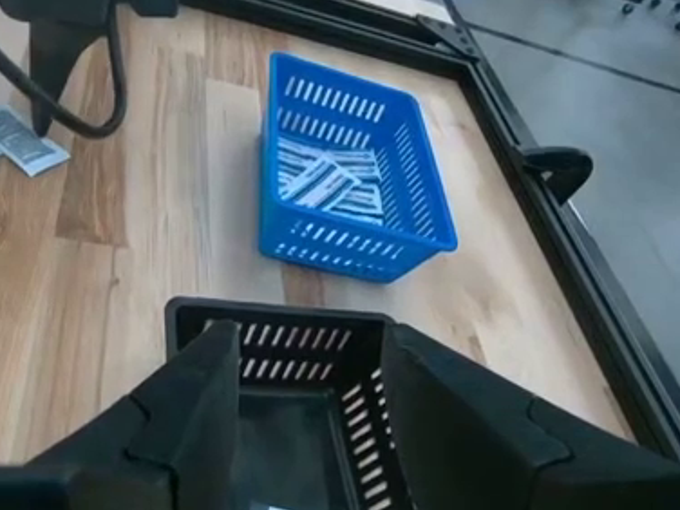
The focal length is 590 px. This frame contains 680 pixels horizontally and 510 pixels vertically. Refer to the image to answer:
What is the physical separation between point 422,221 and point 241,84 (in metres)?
0.192

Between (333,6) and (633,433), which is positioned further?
(333,6)

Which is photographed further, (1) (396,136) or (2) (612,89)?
(2) (612,89)

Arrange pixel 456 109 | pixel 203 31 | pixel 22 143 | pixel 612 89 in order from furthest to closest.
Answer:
1. pixel 612 89
2. pixel 456 109
3. pixel 203 31
4. pixel 22 143

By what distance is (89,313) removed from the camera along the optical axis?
10.99 inches

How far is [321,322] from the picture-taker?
0.274m

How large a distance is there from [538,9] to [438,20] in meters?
3.823

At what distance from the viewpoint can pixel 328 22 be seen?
55.9 cm

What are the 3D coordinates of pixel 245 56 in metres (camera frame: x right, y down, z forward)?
(-0.081, -0.169, 0.491)

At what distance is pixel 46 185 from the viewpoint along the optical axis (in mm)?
316

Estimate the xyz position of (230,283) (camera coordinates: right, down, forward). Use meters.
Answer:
(-0.063, 0.016, 0.330)

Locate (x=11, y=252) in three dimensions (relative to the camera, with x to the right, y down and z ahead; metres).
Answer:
(-0.168, -0.001, 0.280)

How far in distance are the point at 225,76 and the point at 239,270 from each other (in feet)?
0.642

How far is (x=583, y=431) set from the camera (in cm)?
7.1

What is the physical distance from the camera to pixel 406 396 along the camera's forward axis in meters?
0.095

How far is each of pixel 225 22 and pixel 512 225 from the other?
0.302m

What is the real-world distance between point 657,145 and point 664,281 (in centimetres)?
117.0

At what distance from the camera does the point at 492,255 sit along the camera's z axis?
0.455m

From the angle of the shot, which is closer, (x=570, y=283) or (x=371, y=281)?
(x=371, y=281)

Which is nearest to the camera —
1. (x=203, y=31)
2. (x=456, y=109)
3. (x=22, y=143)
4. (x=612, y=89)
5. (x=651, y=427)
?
(x=22, y=143)

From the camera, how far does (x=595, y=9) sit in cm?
455.6

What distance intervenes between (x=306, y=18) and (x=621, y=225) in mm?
2384

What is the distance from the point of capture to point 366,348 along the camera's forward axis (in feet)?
0.954
